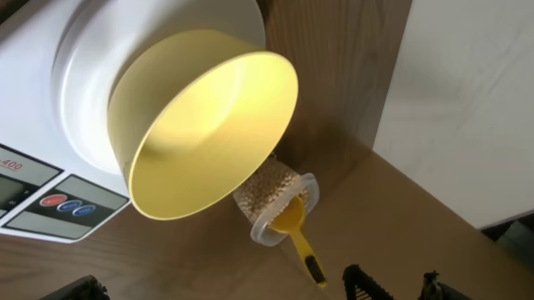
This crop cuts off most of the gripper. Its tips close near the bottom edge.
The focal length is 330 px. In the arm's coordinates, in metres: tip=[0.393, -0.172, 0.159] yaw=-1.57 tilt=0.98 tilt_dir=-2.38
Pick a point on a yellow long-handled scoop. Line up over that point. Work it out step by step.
Yellow long-handled scoop: pixel (287, 225)
Spot straight below the gripper: (24, 48)
Error right in the image ≈ 0.132 m
Error up in the image ≈ -0.364 m
Image right, in the arm's axes = (cos(yaw), sin(yaw)) = (cos(-1.57), sin(-1.57)) = (0.001, -1.000)
Image up, in the arm's axes = (-sin(yaw), cos(yaw)) = (1.000, 0.001)
Move = error right × image right + error up × image up = 0.132 × (0.001, -1.000) + (-0.364) × (1.000, 0.001) = (-0.364, -0.132) m
Goal = tip + move = (0.393, -0.172) + (-0.364, -0.132) = (0.029, -0.304) m
Length of the move = √((-0.364)² + (-0.132)²) = 0.387 m
Lined up before moving (within 0.02 m)? 0.387 ≥ 0.02, so no
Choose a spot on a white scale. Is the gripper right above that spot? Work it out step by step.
White scale: pixel (34, 184)
Spot straight below the gripper: (24, 48)
Error right in the image ≈ -0.044 m, after correcting for the viewing angle (in raw pixels, the point is right of the landing spot)
Error up in the image ≈ -0.077 m
Image right, in the arm's axes = (cos(yaw), sin(yaw)) = (cos(-1.57), sin(-1.57)) = (0.001, -1.000)
Image up, in the arm's axes = (-sin(yaw), cos(yaw)) = (1.000, 0.001)
Move = error right × image right + error up × image up = -0.044 × (0.001, -1.000) + (-0.077) × (1.000, 0.001) = (-0.077, 0.044) m
Goal = tip + move = (0.393, -0.172) + (-0.077, 0.044) = (0.316, -0.128) m
Length of the move = √((-0.077)² + 0.044²) = 0.089 m
Lined up (within 0.02 m)? 0.089 ≥ 0.02, so no
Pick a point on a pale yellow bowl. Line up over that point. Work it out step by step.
Pale yellow bowl: pixel (204, 96)
Spot straight below the gripper: (24, 48)
Error right in the image ≈ 0.069 m
Error up in the image ≈ -0.066 m
Image right, in the arm's axes = (cos(yaw), sin(yaw)) = (cos(-1.57), sin(-1.57)) = (0.001, -1.000)
Image up, in the arm's axes = (-sin(yaw), cos(yaw)) = (1.000, 0.001)
Move = error right × image right + error up × image up = 0.069 × (0.001, -1.000) + (-0.066) × (1.000, 0.001) = (-0.066, -0.069) m
Goal = tip + move = (0.393, -0.172) + (-0.066, -0.069) = (0.327, -0.241) m
Length of the move = √((-0.066)² + (-0.069)²) = 0.095 m
Lined up before moving (within 0.02 m)? 0.095 ≥ 0.02, so no
